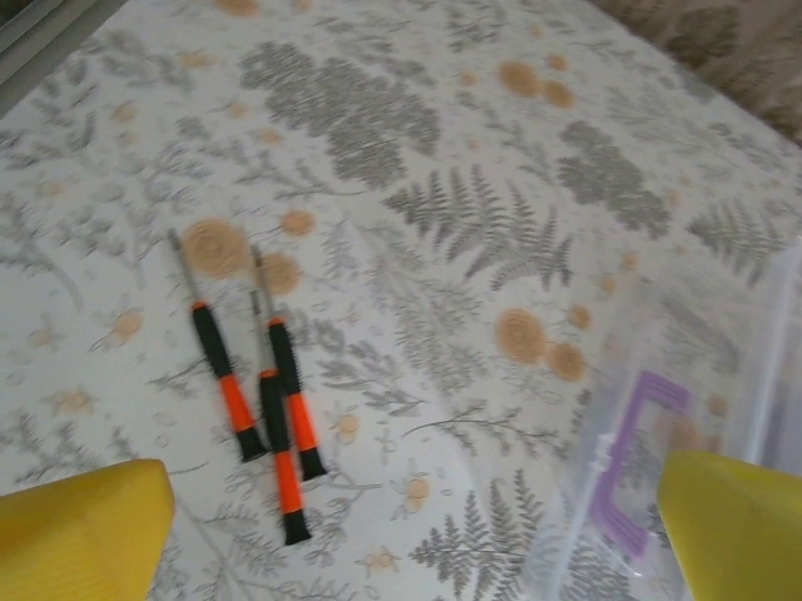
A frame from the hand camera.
(1) In this photo, which edge of the black-and-orange-handled screwdriver seen at (213,344) faces toward the purple carry handle seen at (628,535): right or left?
Solution: right
(2) When laying out callouts, which side of the orange-and-black screwdriver seen at (296,531), right or left, is nearer the gripper?
Solution: right
(3) To find the black-and-orange-handled screwdriver seen at (213,344) in the image after spotting the purple carry handle seen at (628,535), should I look left or right?
Solution: left
